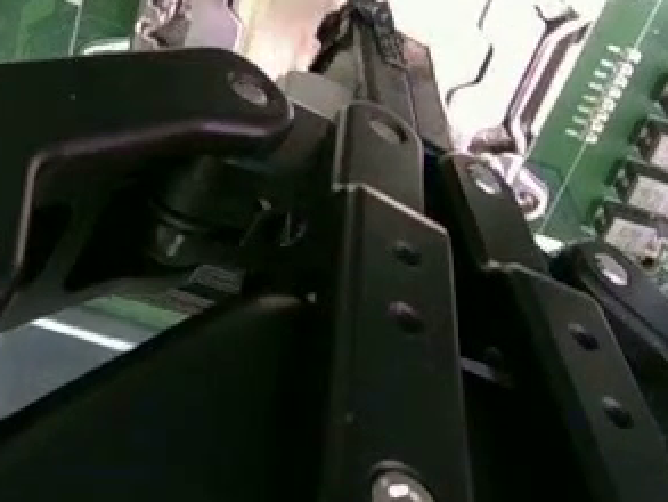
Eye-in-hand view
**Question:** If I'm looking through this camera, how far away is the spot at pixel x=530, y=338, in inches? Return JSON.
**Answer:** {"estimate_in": 3.8}

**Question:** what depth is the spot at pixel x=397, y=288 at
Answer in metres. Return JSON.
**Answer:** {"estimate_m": 0.090}

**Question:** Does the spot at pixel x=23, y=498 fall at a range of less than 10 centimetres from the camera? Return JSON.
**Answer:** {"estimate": true}

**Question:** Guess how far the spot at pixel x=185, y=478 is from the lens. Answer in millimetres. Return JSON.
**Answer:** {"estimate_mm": 71}

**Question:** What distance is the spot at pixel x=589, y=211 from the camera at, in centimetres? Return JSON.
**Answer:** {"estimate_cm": 19.9}

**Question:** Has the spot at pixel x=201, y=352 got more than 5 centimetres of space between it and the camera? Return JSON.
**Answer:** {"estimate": true}

